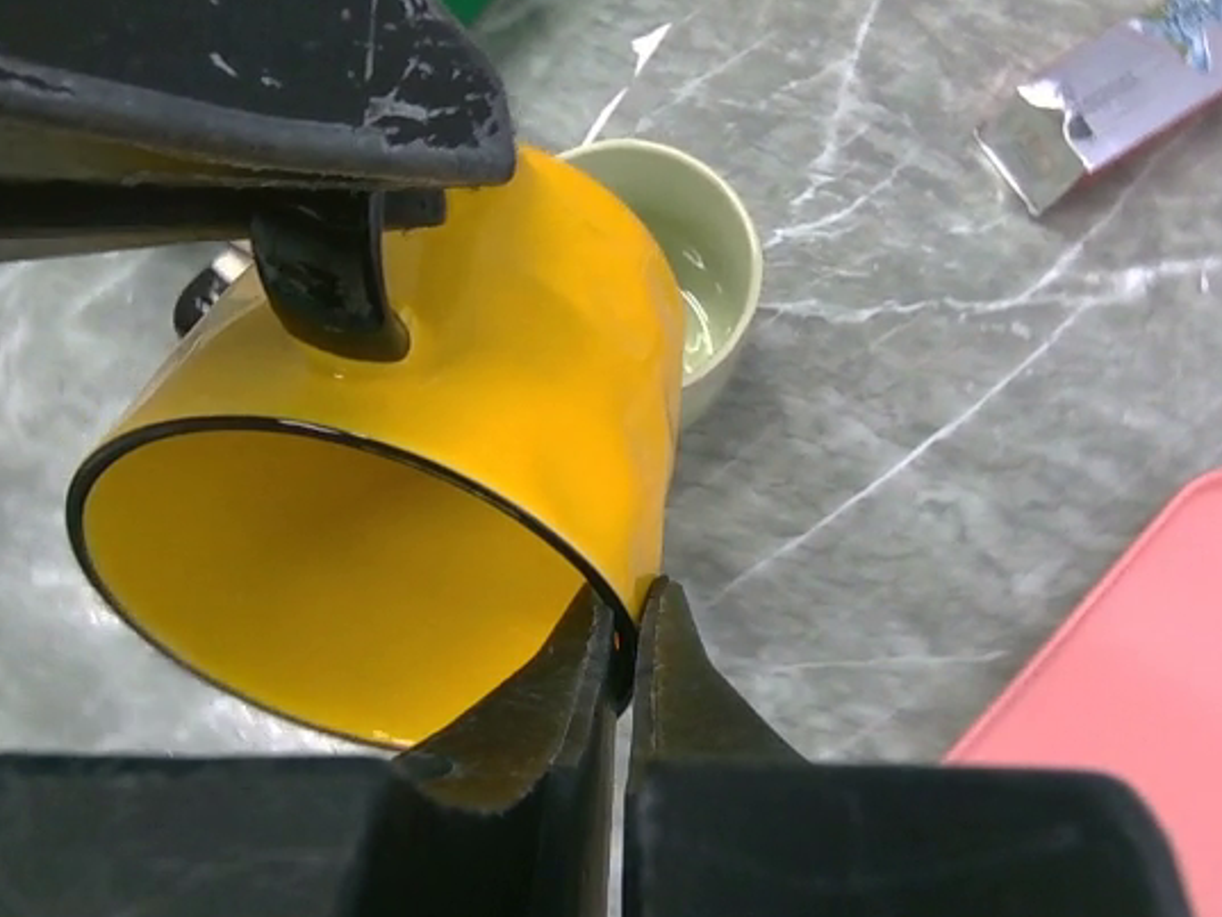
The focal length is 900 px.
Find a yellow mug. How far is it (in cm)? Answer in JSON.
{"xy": [488, 312], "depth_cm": 13.0}
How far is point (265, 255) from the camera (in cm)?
10.2
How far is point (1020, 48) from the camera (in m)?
0.396
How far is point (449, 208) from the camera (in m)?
0.138
